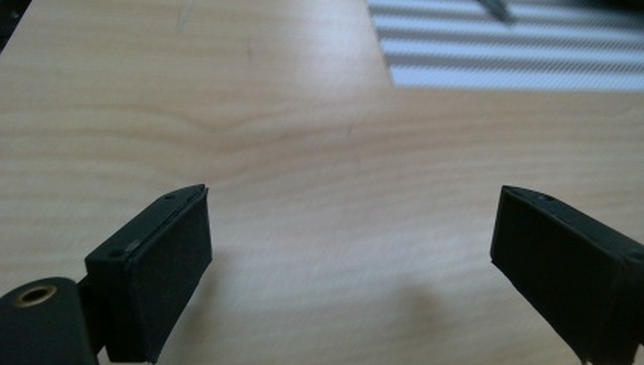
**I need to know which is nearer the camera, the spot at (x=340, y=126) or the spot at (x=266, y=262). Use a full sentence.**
When the spot at (x=340, y=126) and the spot at (x=266, y=262) are compared by distance to the camera, the closer is the spot at (x=266, y=262).

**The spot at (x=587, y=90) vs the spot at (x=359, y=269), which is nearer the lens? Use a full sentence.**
Of the spot at (x=587, y=90) and the spot at (x=359, y=269), nearest the camera position is the spot at (x=359, y=269).

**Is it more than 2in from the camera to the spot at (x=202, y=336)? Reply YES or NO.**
YES

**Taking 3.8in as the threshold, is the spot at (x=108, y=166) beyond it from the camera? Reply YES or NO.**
YES

